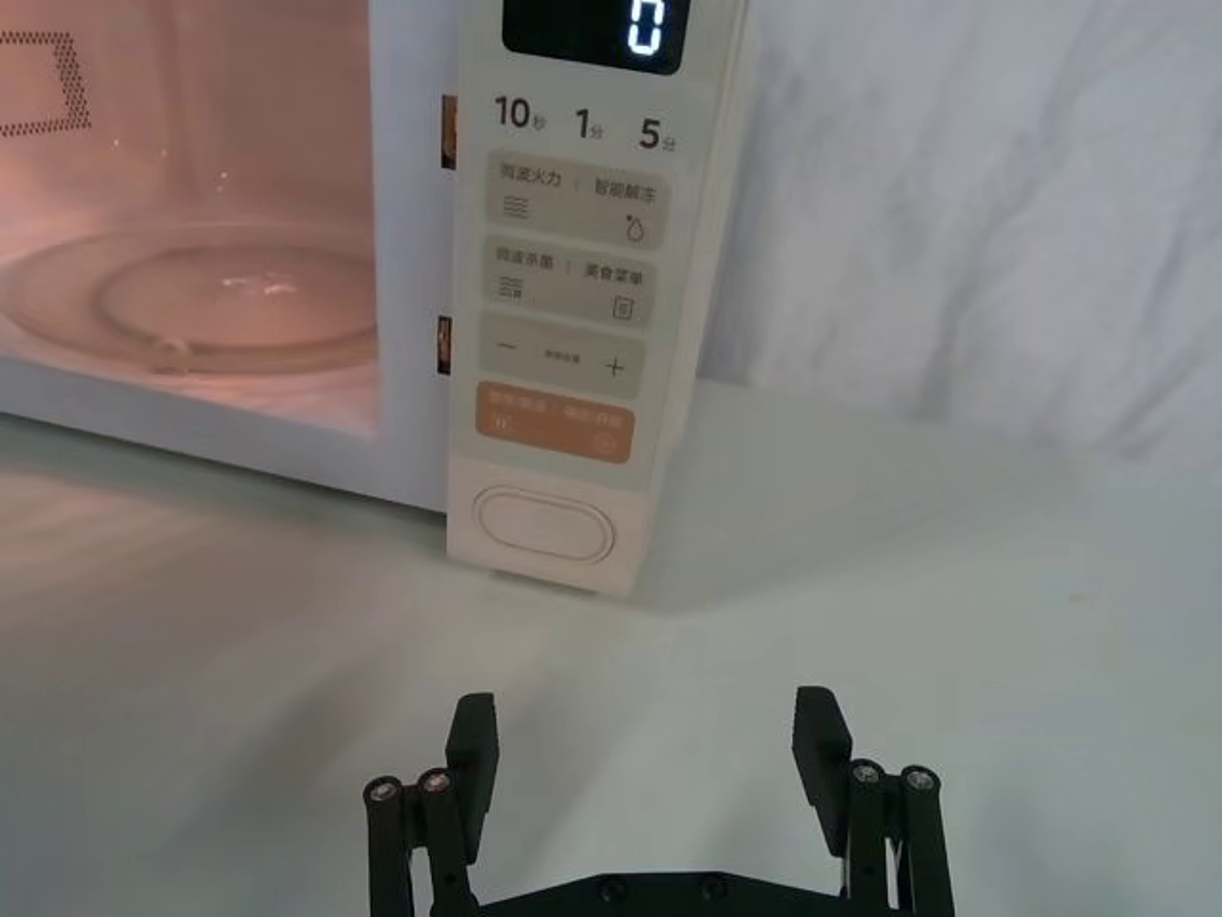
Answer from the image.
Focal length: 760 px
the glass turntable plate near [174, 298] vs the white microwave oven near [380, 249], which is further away glass turntable plate
